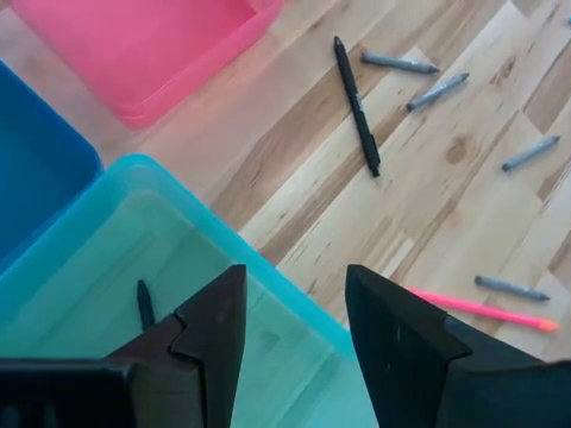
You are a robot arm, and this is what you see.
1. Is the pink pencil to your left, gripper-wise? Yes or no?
No
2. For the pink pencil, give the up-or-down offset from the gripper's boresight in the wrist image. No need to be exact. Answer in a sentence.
According to the wrist camera, the pink pencil sits relative to the claw's center line at 0.18 meters down.
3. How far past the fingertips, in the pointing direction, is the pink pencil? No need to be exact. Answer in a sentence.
In the pointing direction, the distance still to close between the jaws and the pink pencil is 0.23 meters.
